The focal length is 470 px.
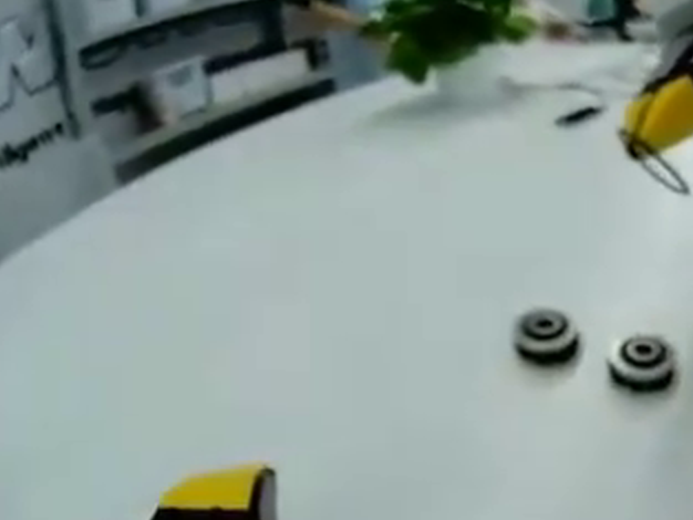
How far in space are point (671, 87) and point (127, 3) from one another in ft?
7.536

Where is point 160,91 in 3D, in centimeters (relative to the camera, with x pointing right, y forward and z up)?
(-101.2, 220.6, 82.6)

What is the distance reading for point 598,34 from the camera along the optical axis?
1817 mm

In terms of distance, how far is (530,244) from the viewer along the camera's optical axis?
402 millimetres

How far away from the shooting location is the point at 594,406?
0.768ft

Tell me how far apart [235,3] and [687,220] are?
8.126 feet

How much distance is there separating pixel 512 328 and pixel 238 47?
2.893 metres

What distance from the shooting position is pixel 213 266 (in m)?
0.530

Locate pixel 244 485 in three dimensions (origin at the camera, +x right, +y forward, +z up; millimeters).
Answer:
(-27, 101, -52)

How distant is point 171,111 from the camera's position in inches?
89.75

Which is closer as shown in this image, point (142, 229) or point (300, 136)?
point (142, 229)

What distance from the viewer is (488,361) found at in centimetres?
29.4

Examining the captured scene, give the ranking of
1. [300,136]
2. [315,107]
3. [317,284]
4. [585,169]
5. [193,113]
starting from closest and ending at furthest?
[317,284], [585,169], [300,136], [315,107], [193,113]

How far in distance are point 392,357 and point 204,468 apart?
153 mm

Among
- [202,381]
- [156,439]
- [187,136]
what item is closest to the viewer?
[156,439]

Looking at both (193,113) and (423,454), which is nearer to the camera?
(423,454)

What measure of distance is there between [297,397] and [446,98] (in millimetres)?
807

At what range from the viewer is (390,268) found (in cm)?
42.8

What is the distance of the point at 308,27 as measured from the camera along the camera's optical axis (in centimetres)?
289.4

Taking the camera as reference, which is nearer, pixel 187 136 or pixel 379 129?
pixel 379 129

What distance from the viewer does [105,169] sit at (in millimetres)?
1197

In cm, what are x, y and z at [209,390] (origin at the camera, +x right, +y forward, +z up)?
(-11.0, 34.4, -9.7)

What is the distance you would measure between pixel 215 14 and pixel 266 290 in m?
2.550
